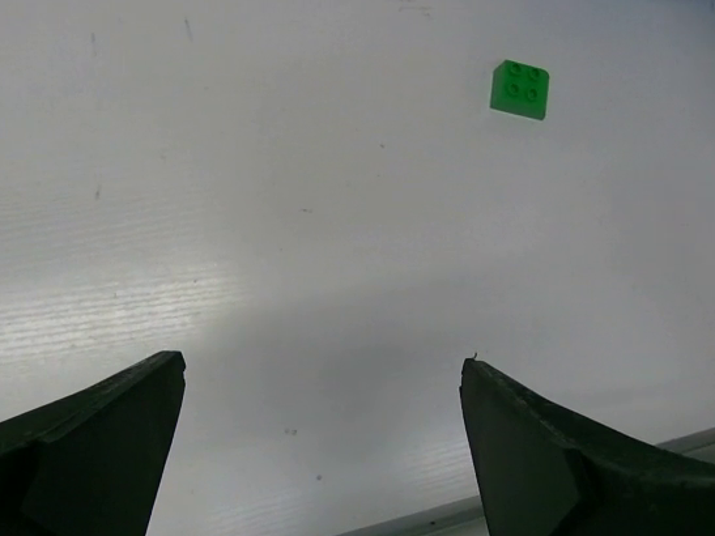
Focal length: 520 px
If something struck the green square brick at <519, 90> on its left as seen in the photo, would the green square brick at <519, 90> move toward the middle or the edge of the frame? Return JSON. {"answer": "the edge"}
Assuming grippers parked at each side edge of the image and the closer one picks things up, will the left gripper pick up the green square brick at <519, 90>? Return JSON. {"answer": "no"}
